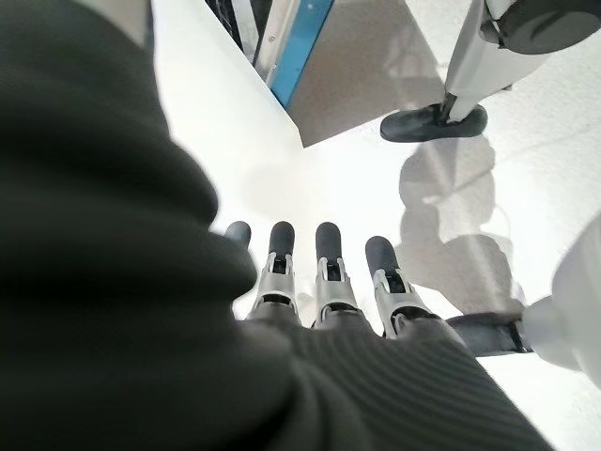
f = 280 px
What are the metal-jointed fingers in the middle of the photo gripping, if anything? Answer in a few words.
Nothing, they are empty.
distance from camera to the spot at pixel [491, 243] in cm? Return JSON.
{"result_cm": 43.3}
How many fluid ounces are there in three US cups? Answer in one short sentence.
Three US cups hold 24 US fluid ounces.
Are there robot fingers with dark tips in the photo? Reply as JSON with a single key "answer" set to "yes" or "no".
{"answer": "yes"}
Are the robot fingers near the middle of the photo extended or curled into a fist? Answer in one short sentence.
The fingers are extended.
Quick one: how much further out is the spot at pixel [524, 138] than the spot at pixel [537, 381] in cm? Return JSON.
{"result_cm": 7.8}
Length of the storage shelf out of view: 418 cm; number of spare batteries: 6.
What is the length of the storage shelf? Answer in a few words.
418 cm
